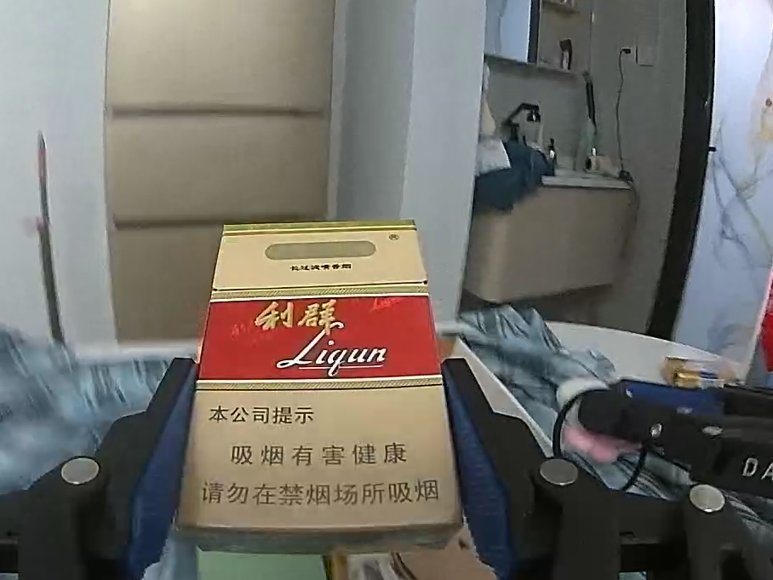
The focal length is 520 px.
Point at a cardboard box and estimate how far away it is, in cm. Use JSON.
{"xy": [321, 437], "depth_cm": 10.1}
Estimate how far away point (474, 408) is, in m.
0.096
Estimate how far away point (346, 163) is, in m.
1.792
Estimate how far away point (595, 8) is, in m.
2.039
